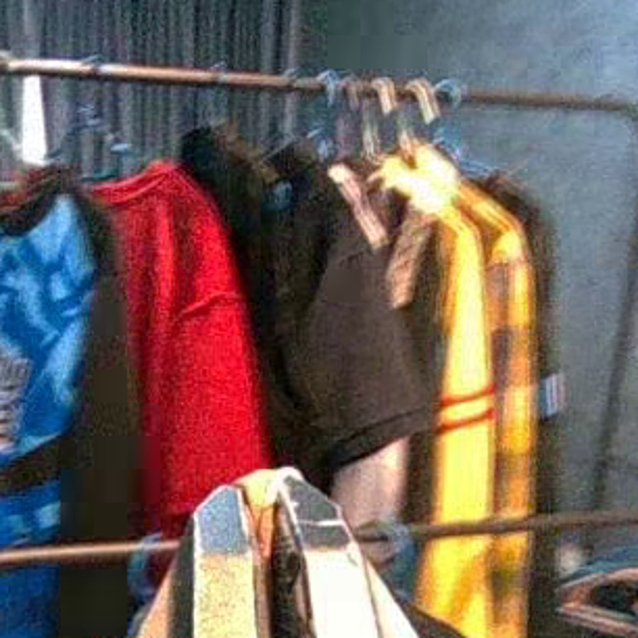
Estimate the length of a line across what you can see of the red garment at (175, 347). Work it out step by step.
True span ~ 11.6 cm
Edge pixels: (132, 354), (251, 336)
Span in pixels = sqrt((251 - 132)**2 + (354 - 336)**2) = 120 px
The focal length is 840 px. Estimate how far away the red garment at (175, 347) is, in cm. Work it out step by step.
Distance = focal length * true span / span in pixels = 840 * 11.6 / 120 = 81.2 cm
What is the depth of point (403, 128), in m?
0.91
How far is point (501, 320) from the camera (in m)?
0.83
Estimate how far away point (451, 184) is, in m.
0.86
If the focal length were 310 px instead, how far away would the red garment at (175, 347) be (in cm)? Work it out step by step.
Distance = focal length * true span / span in pixels = 310 * 11.6 / 120 = 30.0 cm
